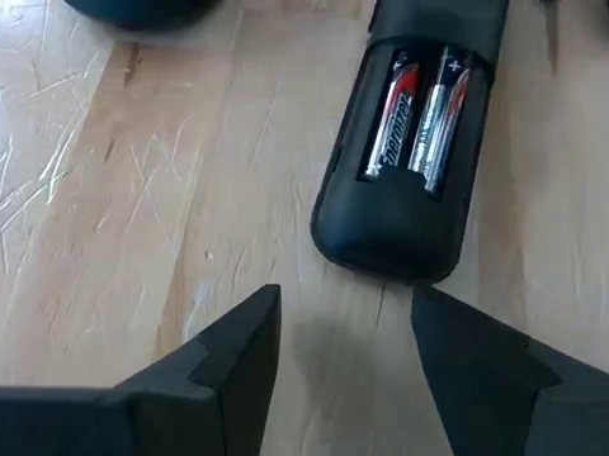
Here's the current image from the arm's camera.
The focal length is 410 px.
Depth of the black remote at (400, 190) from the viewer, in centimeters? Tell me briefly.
From the lens, the black remote at (400, 190) is about 11.1 cm away.
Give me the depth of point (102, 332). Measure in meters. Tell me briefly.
Point (102, 332) is at a depth of 0.118 m.
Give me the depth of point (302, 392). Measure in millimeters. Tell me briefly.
From the lens, point (302, 392) is about 112 mm away.
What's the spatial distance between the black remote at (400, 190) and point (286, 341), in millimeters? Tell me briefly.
The black remote at (400, 190) and point (286, 341) sit about 53 mm from each other.
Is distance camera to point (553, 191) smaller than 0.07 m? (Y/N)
N
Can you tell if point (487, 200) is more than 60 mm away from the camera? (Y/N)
Y
